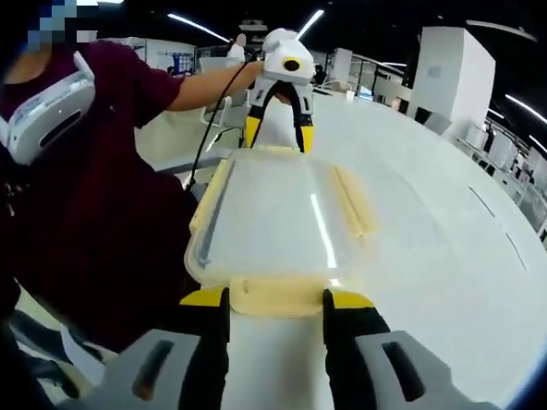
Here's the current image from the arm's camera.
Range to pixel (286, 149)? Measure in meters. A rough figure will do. Approximately 0.31 m.
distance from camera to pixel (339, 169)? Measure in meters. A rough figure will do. It's about 0.25 m away.
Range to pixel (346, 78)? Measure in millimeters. The depth is 5063 mm.
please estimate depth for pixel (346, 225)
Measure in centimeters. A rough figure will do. Pixel (346, 225) sits about 18 cm away.
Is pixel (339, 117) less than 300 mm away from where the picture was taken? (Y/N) N
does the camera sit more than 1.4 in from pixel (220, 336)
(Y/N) Y
